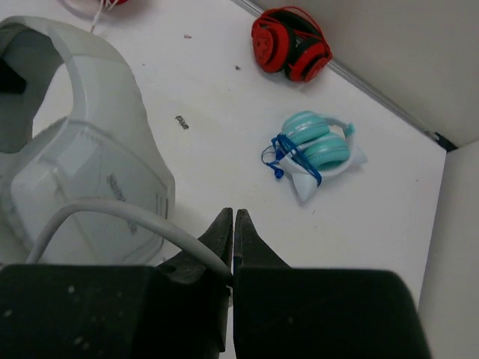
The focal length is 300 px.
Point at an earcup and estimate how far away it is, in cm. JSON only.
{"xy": [307, 126], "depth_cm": 49.7}
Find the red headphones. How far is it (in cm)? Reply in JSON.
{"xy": [290, 44], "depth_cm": 53.0}
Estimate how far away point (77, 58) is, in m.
0.171
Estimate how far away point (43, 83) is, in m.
0.255
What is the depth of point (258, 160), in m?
0.532
